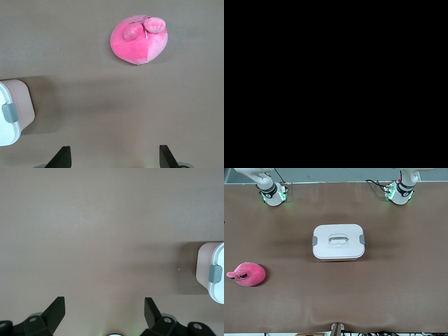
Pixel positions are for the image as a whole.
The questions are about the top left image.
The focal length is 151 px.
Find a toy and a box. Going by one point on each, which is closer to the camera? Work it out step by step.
Toy: at (139, 40), depth ≈ 42.3 cm
Box: at (15, 113), depth ≈ 49.8 cm
Compare the depths: 42.3 < 49.8
Closer: toy
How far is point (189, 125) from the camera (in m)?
0.640
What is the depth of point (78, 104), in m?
0.635
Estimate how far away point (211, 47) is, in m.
0.554
